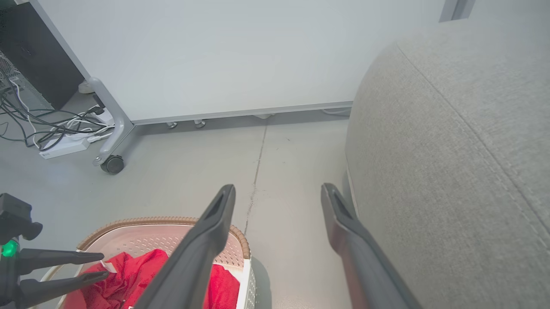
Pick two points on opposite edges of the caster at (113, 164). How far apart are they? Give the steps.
Actual size ≈ 6.4 cm
Edges: (106, 172), (121, 157)
Apparent size = √((121 - 106)² + (172 - 157)²) = 21 px
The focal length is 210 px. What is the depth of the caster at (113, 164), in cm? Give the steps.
Depth = focal length · actual size / apparent size = 210 · 6.4 / 21 = 64.0 cm
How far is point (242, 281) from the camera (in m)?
0.270
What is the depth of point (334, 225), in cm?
8.2
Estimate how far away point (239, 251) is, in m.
0.340
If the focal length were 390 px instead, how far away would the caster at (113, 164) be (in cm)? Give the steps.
Depth = focal length · actual size / apparent size = 390 · 6.4 / 21 = 118.9 cm
